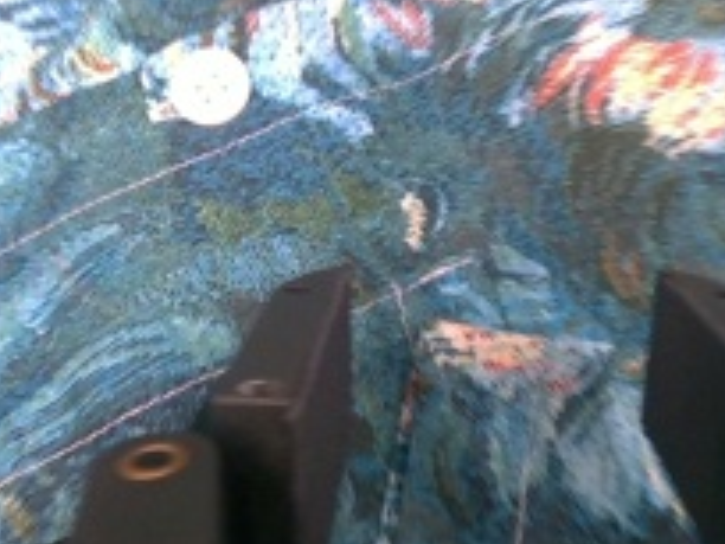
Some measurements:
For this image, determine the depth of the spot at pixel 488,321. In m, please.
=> 0.122 m
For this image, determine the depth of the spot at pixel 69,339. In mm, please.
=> 127 mm
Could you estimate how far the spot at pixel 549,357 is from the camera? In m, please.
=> 0.121 m
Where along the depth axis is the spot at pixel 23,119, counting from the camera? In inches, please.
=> 5.3 in
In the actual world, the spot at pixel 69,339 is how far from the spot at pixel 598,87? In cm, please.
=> 9.6 cm
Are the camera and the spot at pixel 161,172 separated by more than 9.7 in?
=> No
